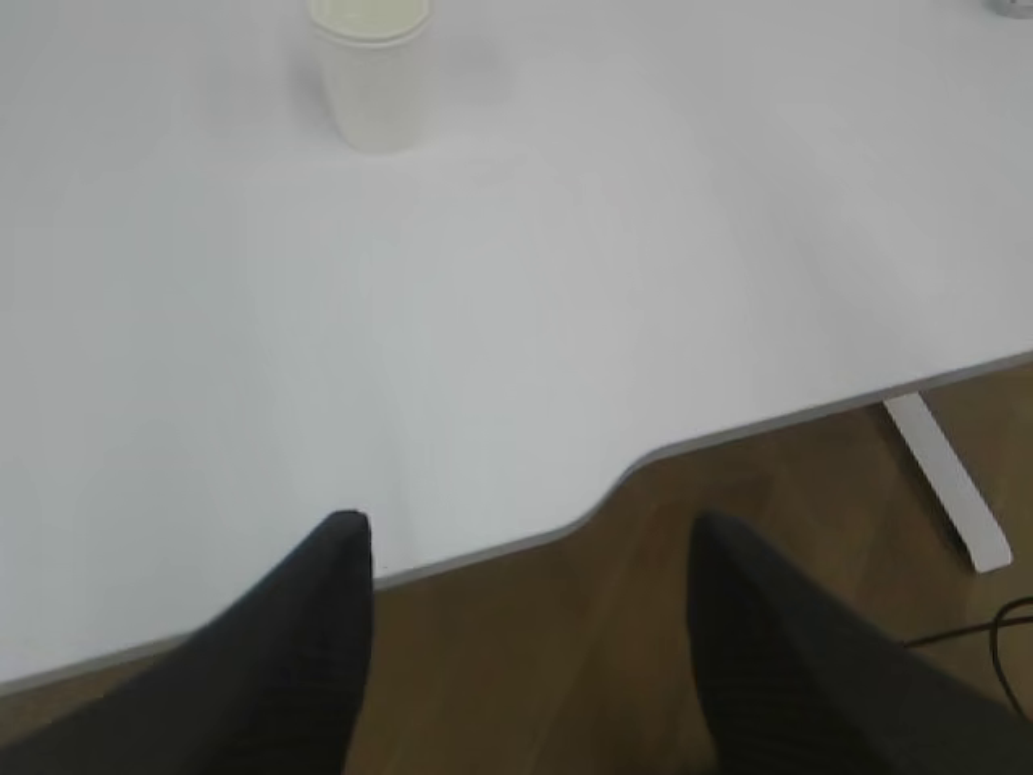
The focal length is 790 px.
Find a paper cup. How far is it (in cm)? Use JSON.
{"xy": [372, 41], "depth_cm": 39.7}
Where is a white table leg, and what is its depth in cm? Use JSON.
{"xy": [930, 448], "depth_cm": 118.3}
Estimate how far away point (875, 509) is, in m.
1.142
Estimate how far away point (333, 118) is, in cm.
48.2
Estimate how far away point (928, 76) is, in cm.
53.6
